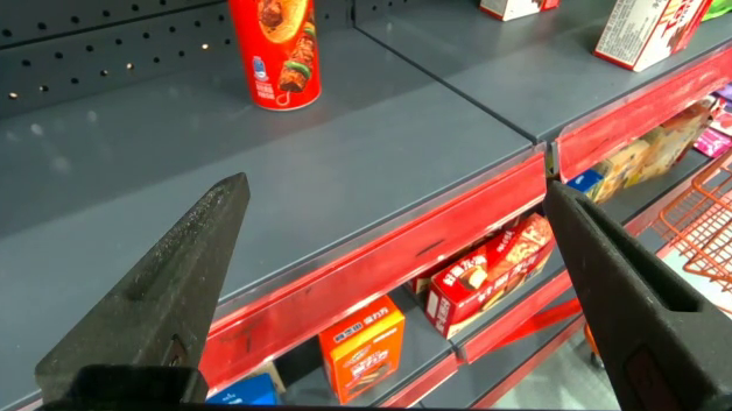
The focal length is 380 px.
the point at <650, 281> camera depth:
8.6 cm
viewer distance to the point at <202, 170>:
29.8 cm
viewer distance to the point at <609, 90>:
37.7 cm
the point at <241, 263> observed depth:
23.6 cm
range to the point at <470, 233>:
29.6 cm
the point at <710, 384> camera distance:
6.4 cm
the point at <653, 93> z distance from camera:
38.5 cm
